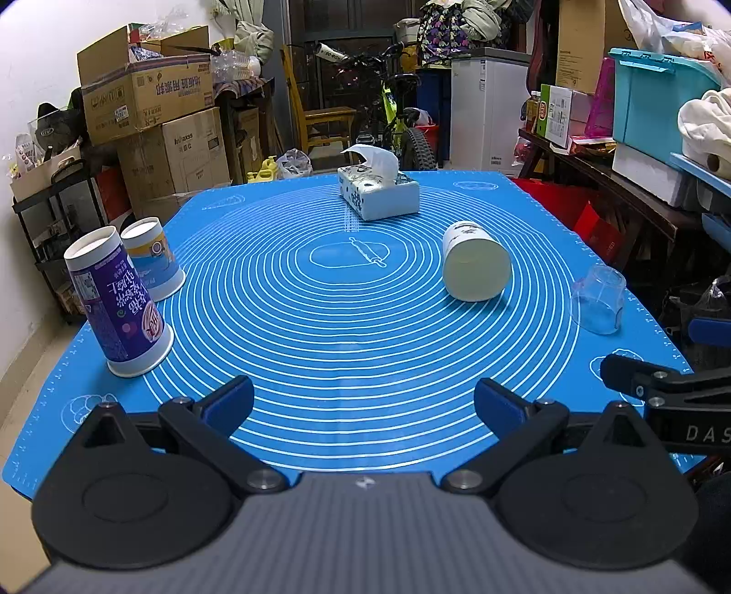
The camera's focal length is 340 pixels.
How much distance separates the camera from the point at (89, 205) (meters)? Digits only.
0.900
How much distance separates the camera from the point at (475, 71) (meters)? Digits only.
1.367
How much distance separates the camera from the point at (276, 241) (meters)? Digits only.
0.464
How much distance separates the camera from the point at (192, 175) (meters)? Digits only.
1.075
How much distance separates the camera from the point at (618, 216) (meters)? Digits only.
0.812
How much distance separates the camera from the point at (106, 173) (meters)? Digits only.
0.906
